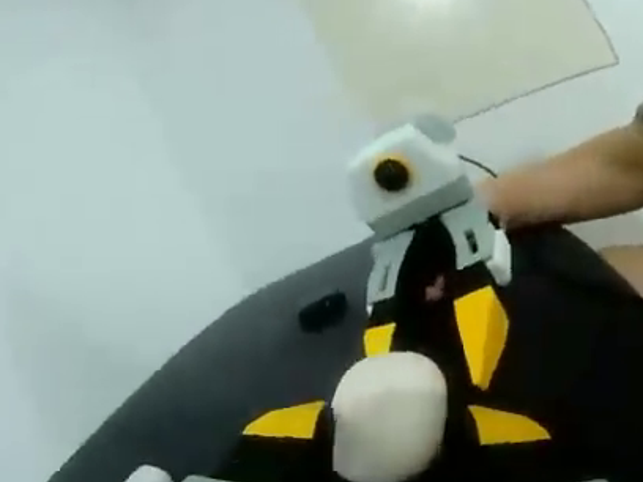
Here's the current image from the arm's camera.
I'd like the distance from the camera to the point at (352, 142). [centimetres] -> 71.3 cm
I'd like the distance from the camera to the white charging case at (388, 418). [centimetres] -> 10.0 cm
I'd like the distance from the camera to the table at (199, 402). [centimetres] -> 29.9 cm
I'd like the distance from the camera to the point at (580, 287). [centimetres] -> 14.5 cm
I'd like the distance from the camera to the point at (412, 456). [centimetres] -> 8.9 cm
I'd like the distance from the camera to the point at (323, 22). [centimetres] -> 65.8 cm
